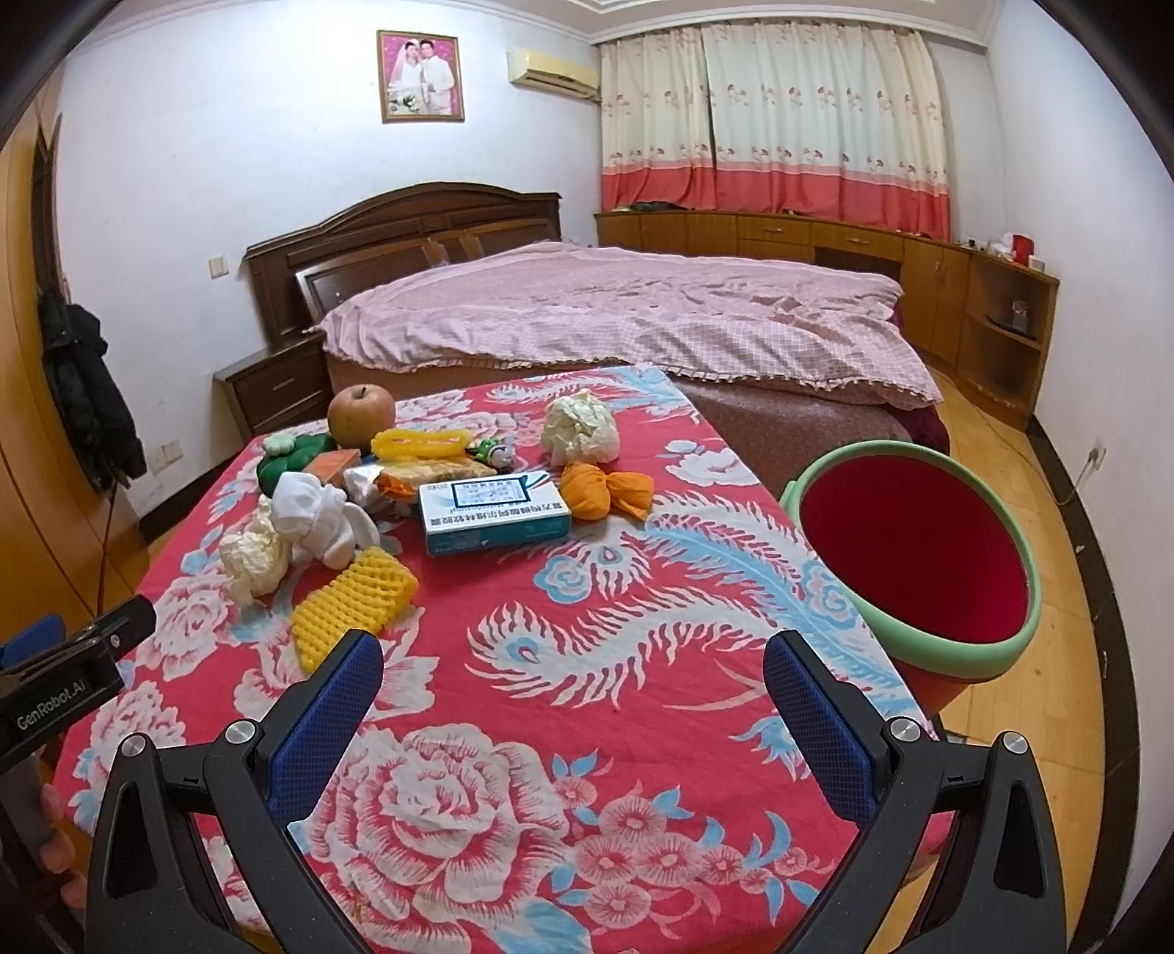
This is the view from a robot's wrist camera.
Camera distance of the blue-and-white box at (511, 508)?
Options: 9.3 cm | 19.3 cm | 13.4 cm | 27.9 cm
27.9 cm
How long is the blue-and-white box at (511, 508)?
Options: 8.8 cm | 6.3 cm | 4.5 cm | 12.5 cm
8.8 cm
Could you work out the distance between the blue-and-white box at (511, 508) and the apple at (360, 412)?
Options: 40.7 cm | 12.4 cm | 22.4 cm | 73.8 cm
22.4 cm
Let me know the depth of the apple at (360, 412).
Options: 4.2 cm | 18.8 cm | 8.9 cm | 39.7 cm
39.7 cm
